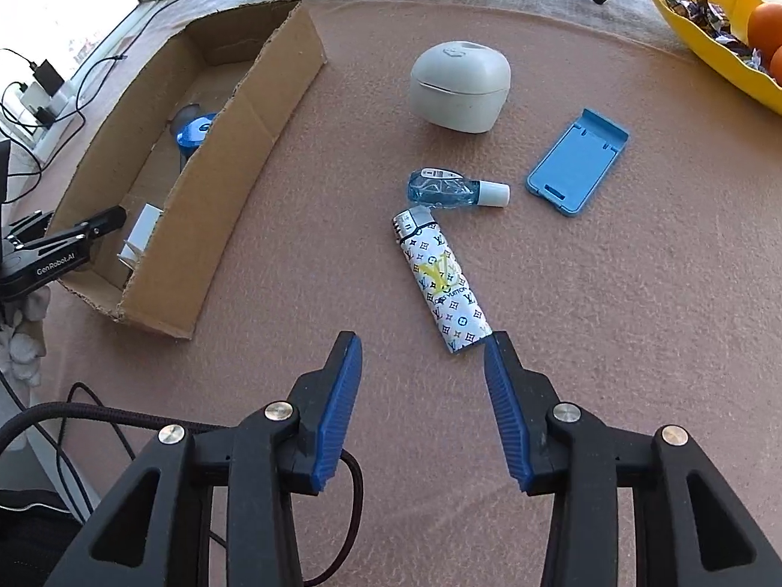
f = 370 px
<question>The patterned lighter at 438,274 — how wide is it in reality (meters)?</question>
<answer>Roughly 0.023 m.</answer>
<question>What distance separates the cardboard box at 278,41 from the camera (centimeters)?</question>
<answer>The depth is 21.3 cm.</answer>
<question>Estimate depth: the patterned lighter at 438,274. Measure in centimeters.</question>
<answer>Somewhere near 18.7 cm.</answer>
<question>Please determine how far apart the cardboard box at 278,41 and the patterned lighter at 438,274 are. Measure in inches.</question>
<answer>Best guess: 7.5 in.</answer>
